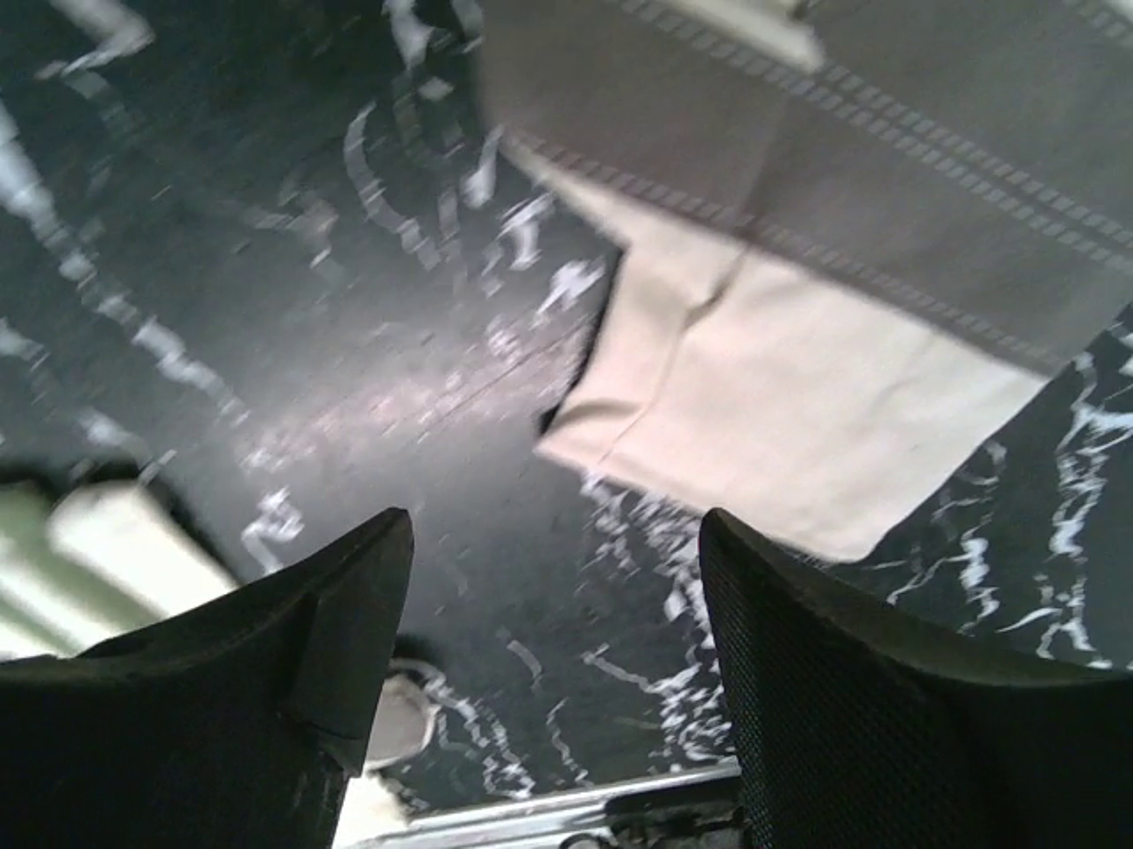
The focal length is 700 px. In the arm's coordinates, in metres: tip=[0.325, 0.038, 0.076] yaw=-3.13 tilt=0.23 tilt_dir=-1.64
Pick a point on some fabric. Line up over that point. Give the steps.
Fabric: pixel (765, 393)
Spot straight below the gripper: (555, 367)
Error right in the image ≈ 0.062 m
Error up in the image ≈ -0.008 m
Image right, in the arm's axes = (cos(yaw), sin(yaw)) = (cos(-3.13), sin(-3.13)) = (-1.000, -0.012)
Image up, in the arm's axes = (-sin(yaw), cos(yaw)) = (0.012, -1.000)
Move = error right × image right + error up × image up = 0.062 × (-1.000, -0.012) + (-0.008) × (0.012, -1.000) = (-0.062, 0.007) m
Target = tip + move = (0.325, 0.038) + (-0.062, 0.007) = (0.263, 0.045) m
Length of the move = √((-0.062)² + 0.007²) = 0.062 m
Lined up before moving (within 0.02 m)? 0.062 ≥ 0.02, so no
